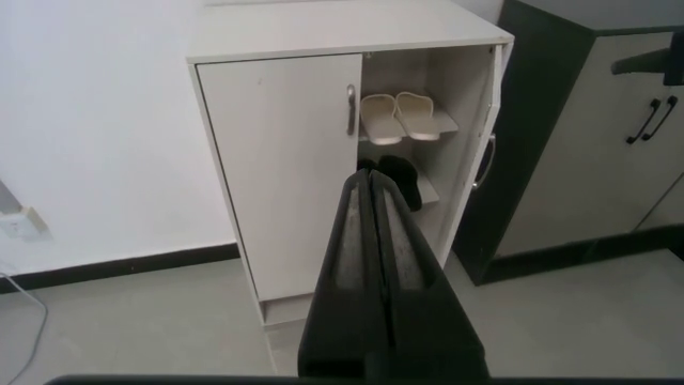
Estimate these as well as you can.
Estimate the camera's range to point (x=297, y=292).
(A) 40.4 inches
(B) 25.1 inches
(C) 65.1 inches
(A)
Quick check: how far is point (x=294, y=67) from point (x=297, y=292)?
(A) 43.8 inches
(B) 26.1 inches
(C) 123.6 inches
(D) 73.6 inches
(B)
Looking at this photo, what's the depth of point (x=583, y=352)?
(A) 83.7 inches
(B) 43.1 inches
(B)
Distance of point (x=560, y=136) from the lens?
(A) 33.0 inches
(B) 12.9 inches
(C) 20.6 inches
(A)
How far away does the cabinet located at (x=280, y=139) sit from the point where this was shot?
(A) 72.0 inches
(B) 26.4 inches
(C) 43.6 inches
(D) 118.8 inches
(B)
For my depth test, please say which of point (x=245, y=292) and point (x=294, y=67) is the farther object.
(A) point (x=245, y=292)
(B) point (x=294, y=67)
(A)
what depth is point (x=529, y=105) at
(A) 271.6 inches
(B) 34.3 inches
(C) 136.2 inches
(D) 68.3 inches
(B)
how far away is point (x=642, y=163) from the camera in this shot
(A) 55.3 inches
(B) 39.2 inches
(B)
